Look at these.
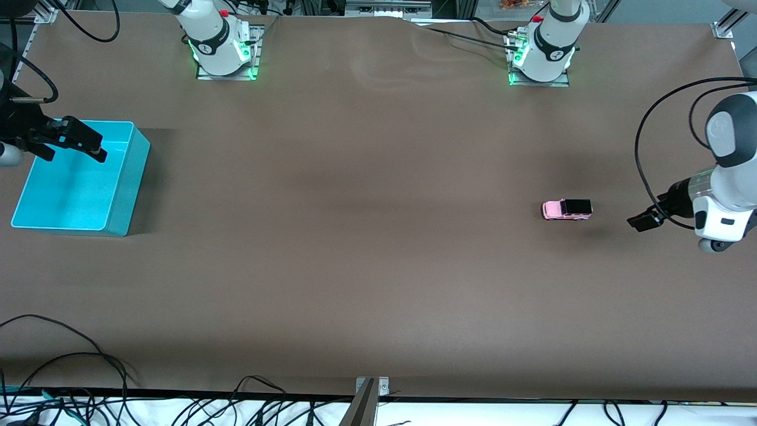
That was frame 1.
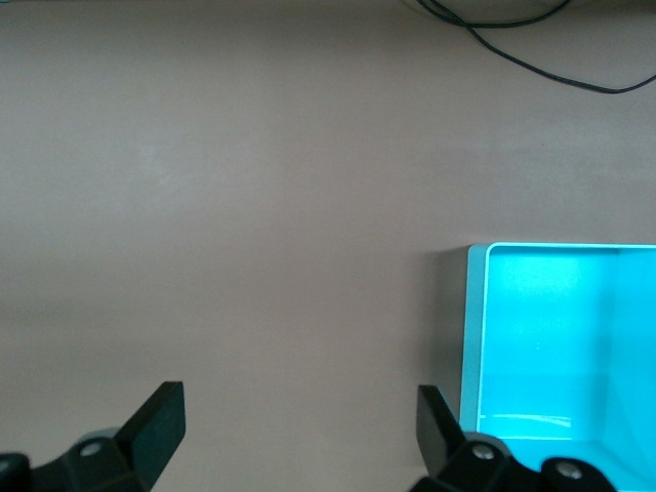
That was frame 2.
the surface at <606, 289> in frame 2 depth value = 0.58 m
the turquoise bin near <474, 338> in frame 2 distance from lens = 0.54 m
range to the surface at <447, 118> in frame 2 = 0.57 m
